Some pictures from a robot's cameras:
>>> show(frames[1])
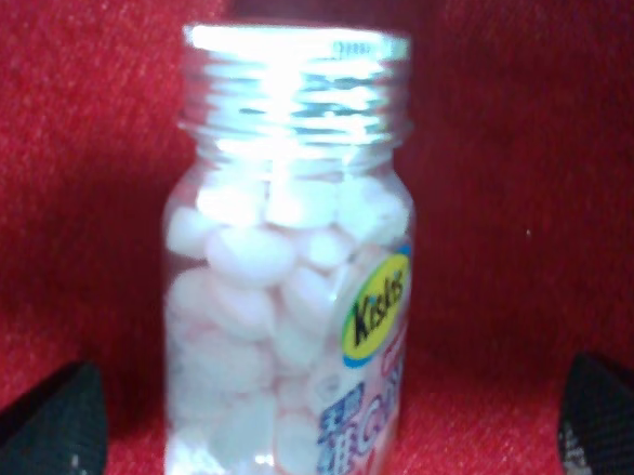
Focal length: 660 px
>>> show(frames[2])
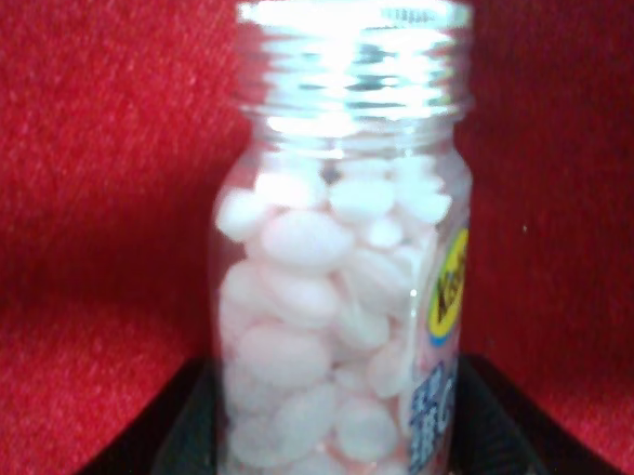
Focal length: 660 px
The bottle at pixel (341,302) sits 9.0 centimeters from the camera.
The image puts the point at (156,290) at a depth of 11.9 centimeters.
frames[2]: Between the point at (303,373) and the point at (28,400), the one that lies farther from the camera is the point at (28,400).
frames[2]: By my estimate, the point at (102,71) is 10.6 centimeters from the camera.
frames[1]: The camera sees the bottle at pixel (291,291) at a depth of 8.5 centimeters.
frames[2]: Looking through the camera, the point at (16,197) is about 11.2 centimeters away.
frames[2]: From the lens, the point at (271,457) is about 9.8 centimeters away.
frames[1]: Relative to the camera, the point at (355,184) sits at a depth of 8.8 centimeters.
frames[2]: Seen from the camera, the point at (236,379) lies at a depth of 9.9 centimeters.
